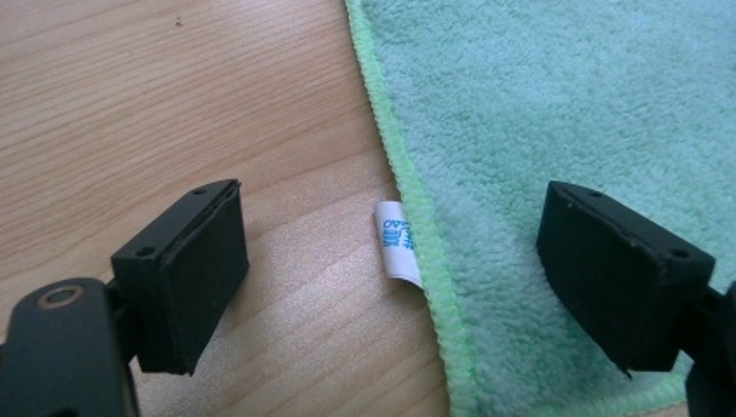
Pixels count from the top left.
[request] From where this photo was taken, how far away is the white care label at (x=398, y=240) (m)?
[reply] About 0.089 metres
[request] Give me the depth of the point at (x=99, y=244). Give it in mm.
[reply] About 104 millimetres
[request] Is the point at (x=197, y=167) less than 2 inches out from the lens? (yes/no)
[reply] No
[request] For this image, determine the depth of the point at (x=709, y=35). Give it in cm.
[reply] About 13.0 centimetres
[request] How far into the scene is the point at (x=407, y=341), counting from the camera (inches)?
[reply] About 3.7 inches
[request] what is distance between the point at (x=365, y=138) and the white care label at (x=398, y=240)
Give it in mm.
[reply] About 42 millimetres
